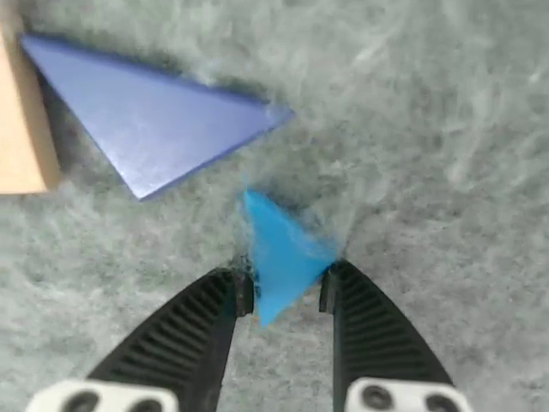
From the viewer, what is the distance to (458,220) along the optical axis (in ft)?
0.368

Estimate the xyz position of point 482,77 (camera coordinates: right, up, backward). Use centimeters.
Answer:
(5.2, 3.0, -9.6)

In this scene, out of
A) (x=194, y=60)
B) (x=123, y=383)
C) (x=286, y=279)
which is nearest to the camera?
(x=123, y=383)

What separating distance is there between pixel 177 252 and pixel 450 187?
0.082m

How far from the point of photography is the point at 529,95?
3.84 inches

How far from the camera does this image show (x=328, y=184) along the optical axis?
0.357 feet

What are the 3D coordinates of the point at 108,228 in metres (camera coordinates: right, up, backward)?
(-0.048, -0.008, -0.117)

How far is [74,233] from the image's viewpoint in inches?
4.66

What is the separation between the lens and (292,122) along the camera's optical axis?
0.102 metres

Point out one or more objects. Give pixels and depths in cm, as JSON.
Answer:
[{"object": "small light-blue triangle", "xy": [283, 253], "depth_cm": 11.6}, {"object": "purple triangle", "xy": [146, 120], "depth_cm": 9.7}, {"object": "tray", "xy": [21, 129], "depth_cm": 9.6}]

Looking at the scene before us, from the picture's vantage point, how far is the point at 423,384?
0.077 meters

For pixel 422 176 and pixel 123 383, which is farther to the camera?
pixel 422 176

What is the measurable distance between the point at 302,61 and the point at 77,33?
0.183 feet

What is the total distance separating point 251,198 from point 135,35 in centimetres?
5.0

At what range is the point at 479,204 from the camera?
110 millimetres

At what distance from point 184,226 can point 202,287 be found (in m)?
0.020

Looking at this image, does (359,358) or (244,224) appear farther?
(244,224)

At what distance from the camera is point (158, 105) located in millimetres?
96
